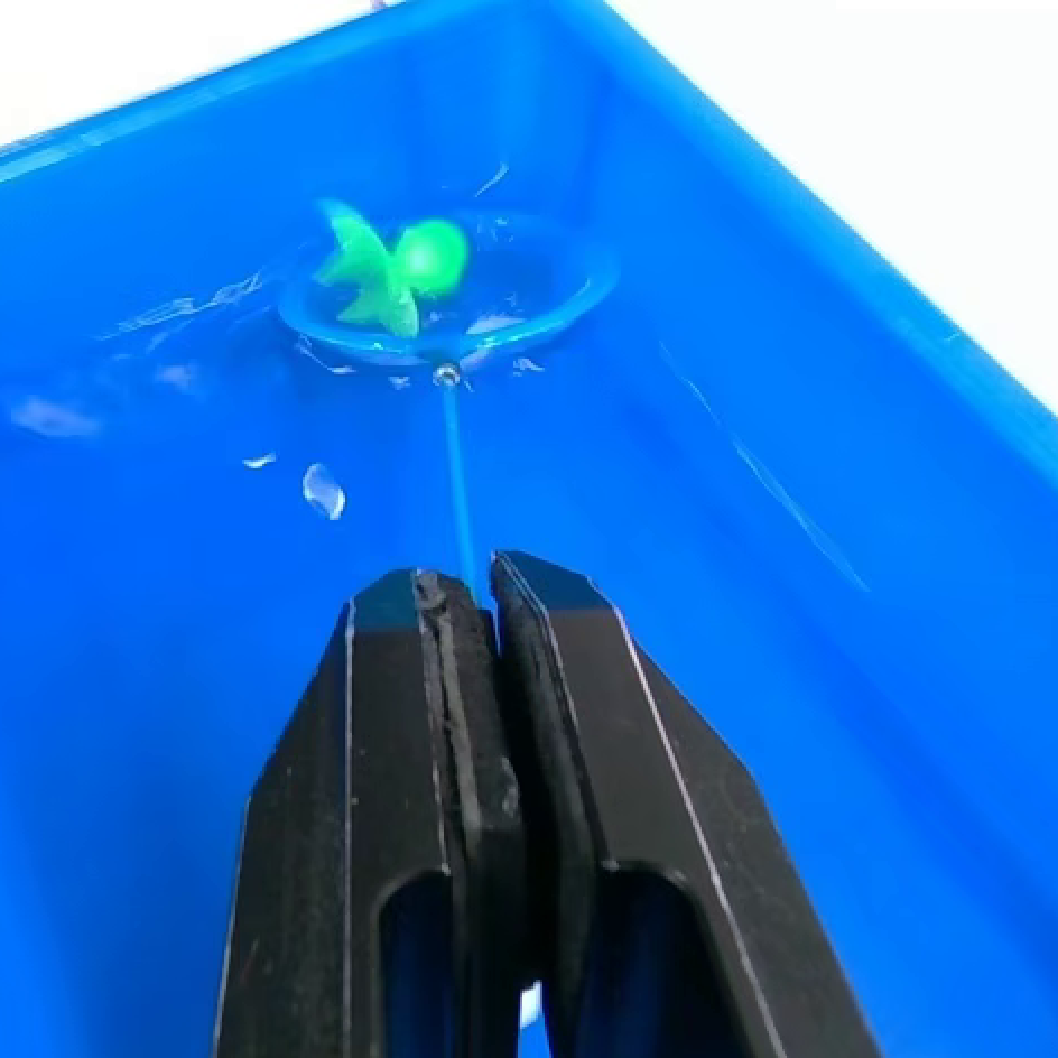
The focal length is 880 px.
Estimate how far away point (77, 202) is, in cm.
17.5
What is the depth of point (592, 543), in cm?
17.7
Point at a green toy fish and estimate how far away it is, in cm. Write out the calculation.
Position in the image: (429, 258)
Edge pixels: (329, 262), (457, 284)
Size in pixels = √((457 − 329)² + (284 − 262)²) = 130 px
Physical size ≈ 3.0 cm
Distance from the camera = focal length × physical size / size in pixels = 880 × 3.0 / 130 = 20.3 cm
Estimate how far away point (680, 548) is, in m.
0.176
